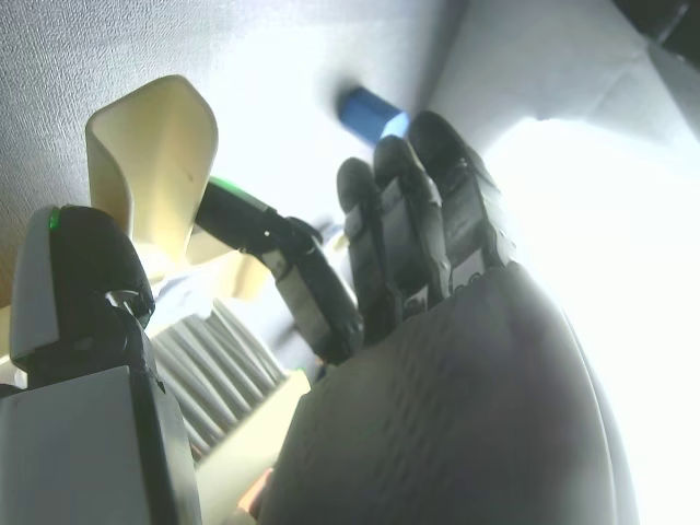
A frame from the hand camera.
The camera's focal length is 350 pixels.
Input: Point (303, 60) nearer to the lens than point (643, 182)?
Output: yes
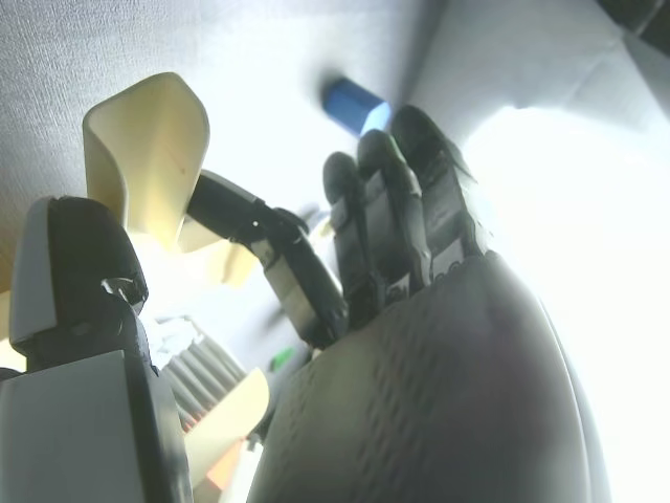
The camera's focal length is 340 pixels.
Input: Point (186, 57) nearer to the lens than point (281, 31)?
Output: yes
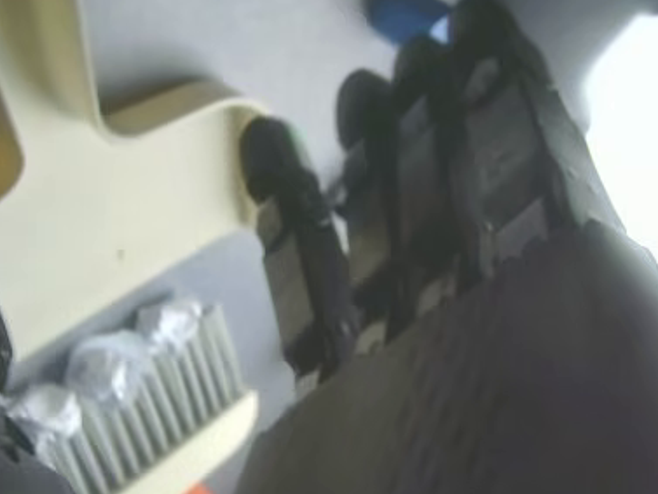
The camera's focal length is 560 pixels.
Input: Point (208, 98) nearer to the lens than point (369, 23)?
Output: yes
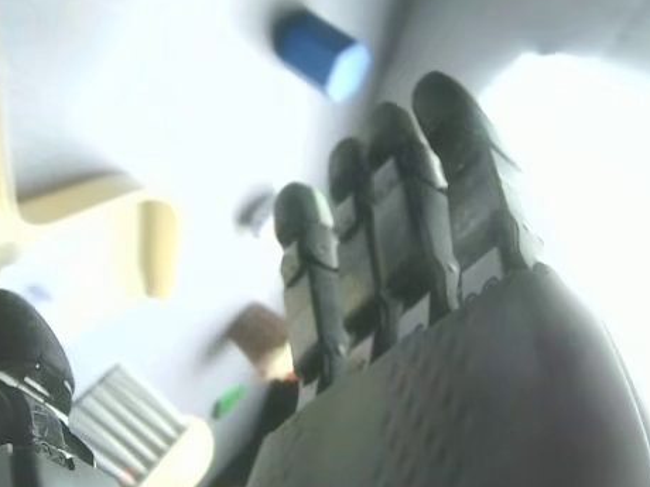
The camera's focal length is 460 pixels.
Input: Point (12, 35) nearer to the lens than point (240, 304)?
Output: yes
